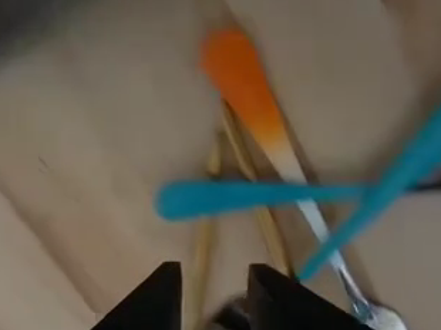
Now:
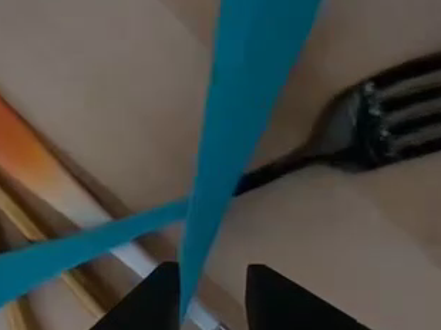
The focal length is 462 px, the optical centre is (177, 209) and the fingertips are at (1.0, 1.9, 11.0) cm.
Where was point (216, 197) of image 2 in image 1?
[389, 192]
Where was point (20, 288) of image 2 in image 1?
[225, 207]
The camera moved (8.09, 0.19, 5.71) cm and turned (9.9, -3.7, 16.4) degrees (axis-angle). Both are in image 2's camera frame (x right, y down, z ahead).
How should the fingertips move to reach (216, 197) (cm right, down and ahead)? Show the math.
Same point in image 1: (389, 192)
Lens distortion: small
Without the rotation = (389, 192) rotated by (-9.9, 3.7, -16.4) degrees = (423, 206)
Parallax in x = 423 - 216 = 207 px
Pixels from centre = 423 - 177 = 246 px
Depth = (focal length * move right - pixels from centre * move ahead) / parallax = (462 * 8.09 - 246 * 5.71) / 207 = (3737.58 - 1404.66) / 207 = 2332.92 / 207 = 11.3 cm
Right of the camera = (x - centre x) * depth / focal length = (216 - 177) * 11.3 / 462 = 1.0 cm
Down from the camera = (y - centre y) * depth / focal length = (197 - 209) * 11.3 / 462 = -0.3 cm
Offset = (right, down, depth) - fingertips = (1.0, -0.3, 11.3) - (1.0, 1.9, 11.0) = (0.0, -2.2, 0.3) cm
Is that point where the fingertips would close? no
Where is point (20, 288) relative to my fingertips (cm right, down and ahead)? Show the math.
Same point in image 1: (225, 207)
Lens distortion: small
Without the rotation = (225, 207) rotated by (-9.9, 3.7, -16.4) degrees = (265, 269)
Parallax in x = 265 - 20 = 245 px
Pixels from centre = 265 - 177 = 88 px
Depth = (focal length * move right - pixels from centre * move ahead) / parallax = (462 * 8.09 - 88 * 5.71) / 245 = (3737.58 - 502.48) / 245 = 3235.1 / 245 = 13.2 cm
Right of the camera = (x - centre x) * depth / focal length = (20 - 177) * 13.2 / 462 = -4.5 cm
Down from the camera = (y - centre y) * depth / focal length = (288 - 209) * 13.2 / 462 = 2.3 cm
Offset = (right, down, depth) - fingertips = (-4.5, 2.3, 13.2) - (1.0, 1.9, 11.0) = (-5.5, 0.4, 2.2) cm
Is that point where the fingertips would close? no
